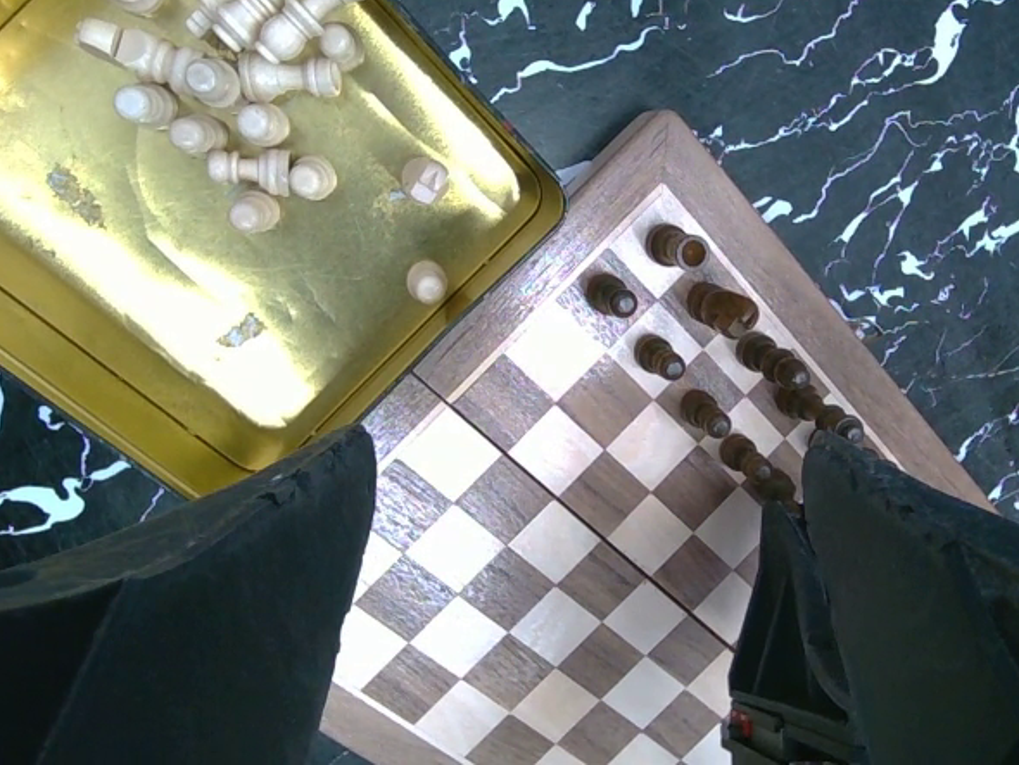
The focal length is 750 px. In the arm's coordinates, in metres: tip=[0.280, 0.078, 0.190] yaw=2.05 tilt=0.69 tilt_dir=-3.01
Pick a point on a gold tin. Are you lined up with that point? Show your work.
Gold tin: at (87, 266)
Spot straight below the gripper: (488, 315)
Error right in the image: about -0.143 m
Error up in the image: about 0.021 m
Image right, in the arm's axes = (cos(yaw), sin(yaw)) = (cos(2.05), sin(2.05)) = (-0.461, 0.887)
Image up, in the arm's axes = (-sin(yaw), cos(yaw)) = (-0.887, -0.461)
Move = error right * image right + error up * image up = -0.143 * (-0.461, 0.887) + 0.021 * (-0.887, -0.461) = (0.047, -0.137) m
Goal = tip + move = (0.280, 0.078) + (0.047, -0.137) = (0.327, -0.059) m
Length of the move = sqrt(0.047^2 + (-0.137)^2) = 0.145 m
Lined up (within 0.02 m)? 0.145 >= 0.02, so no
